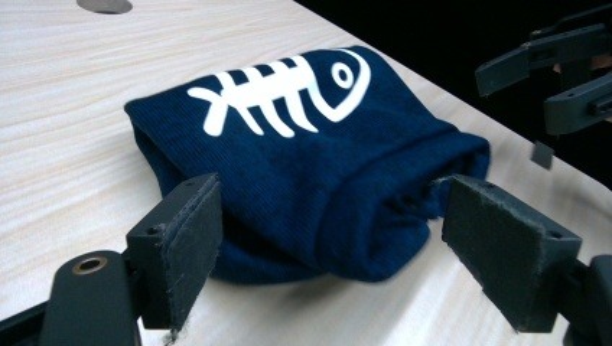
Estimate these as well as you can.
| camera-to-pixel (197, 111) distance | 7 inches |
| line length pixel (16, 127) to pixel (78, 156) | 2 inches |
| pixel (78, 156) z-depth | 8 inches |
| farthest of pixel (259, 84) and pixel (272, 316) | pixel (259, 84) |
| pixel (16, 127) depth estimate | 8 inches |
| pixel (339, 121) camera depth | 9 inches |
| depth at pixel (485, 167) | 8 inches |
